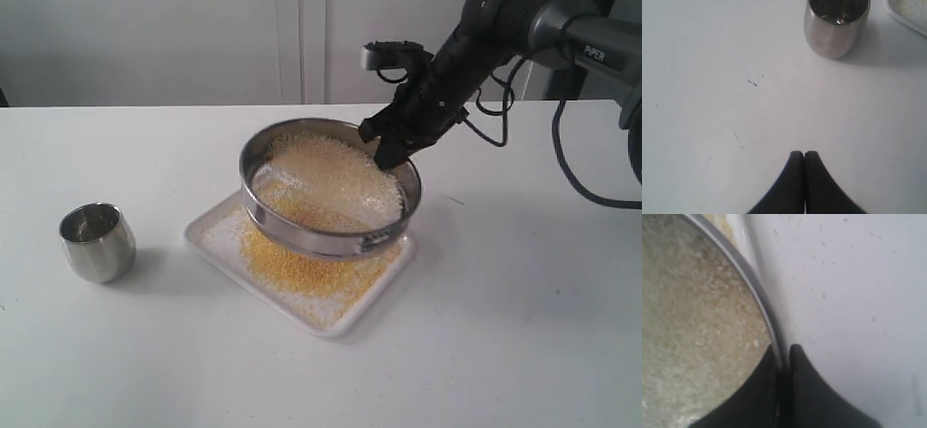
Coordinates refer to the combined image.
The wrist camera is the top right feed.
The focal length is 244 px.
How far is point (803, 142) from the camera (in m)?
0.286
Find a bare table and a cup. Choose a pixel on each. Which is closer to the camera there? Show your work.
Bare table: pixel (716, 95), depth ≈ 30.7 cm
Cup: pixel (836, 26), depth ≈ 25.7 cm
Comparison: 25.7 < 30.7
Closer: cup
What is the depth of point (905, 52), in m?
0.337
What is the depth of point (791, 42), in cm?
34.1
